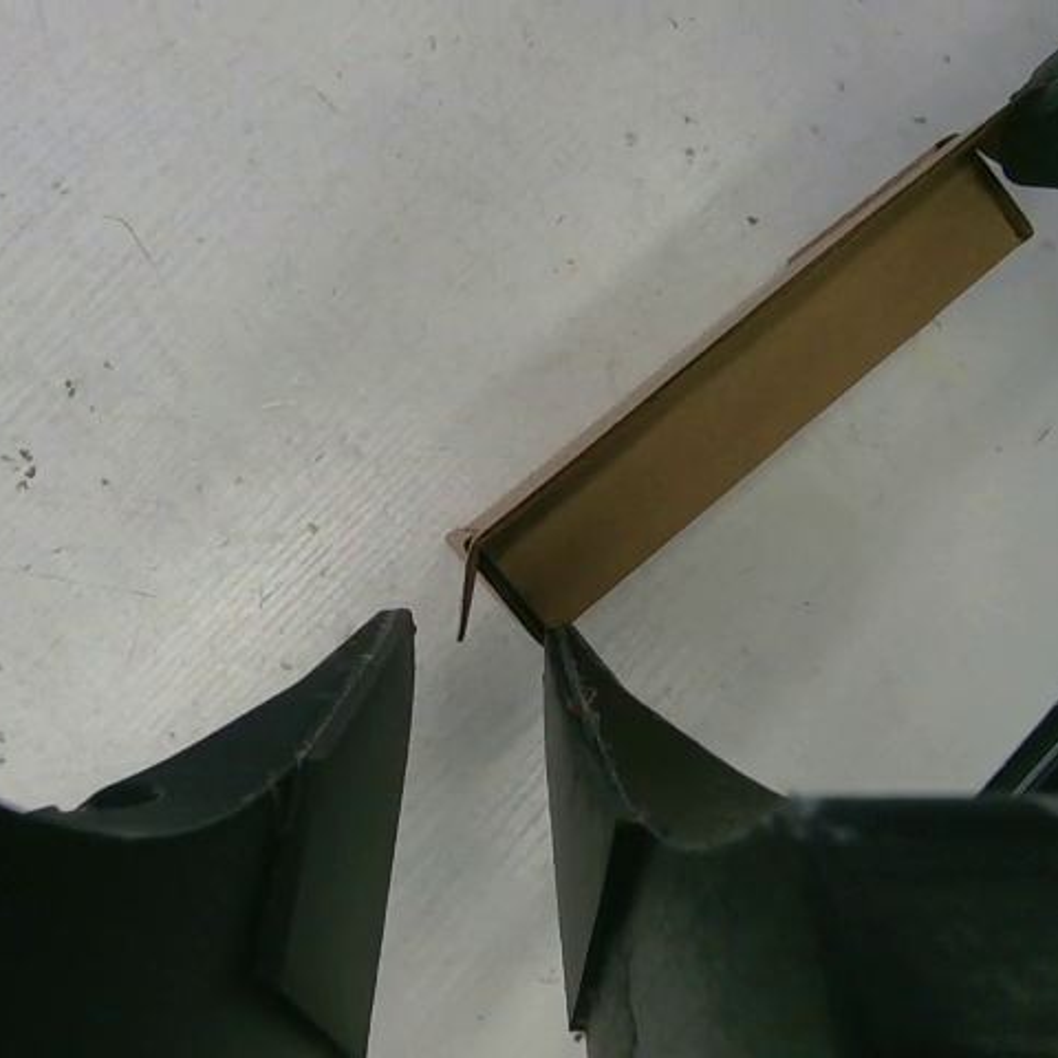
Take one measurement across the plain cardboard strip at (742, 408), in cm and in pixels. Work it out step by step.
Actual size: about 2.6 cm
Opposite edges: (694, 349), (775, 448)
Size in the image = sqrt((775 - 694)^2 + (448 - 349)^2) = 128 px
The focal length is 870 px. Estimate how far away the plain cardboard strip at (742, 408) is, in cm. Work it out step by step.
Distance = focal length * actual size / size in the image = 870 * 2.6 / 128 = 17.7 cm
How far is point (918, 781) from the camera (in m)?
0.251
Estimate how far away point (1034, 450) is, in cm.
25.6
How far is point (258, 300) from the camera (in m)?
0.247
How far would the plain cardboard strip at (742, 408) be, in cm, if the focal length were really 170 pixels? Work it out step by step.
Distance = focal length * actual size / size in the image = 170 * 2.6 / 128 = 3.5 cm
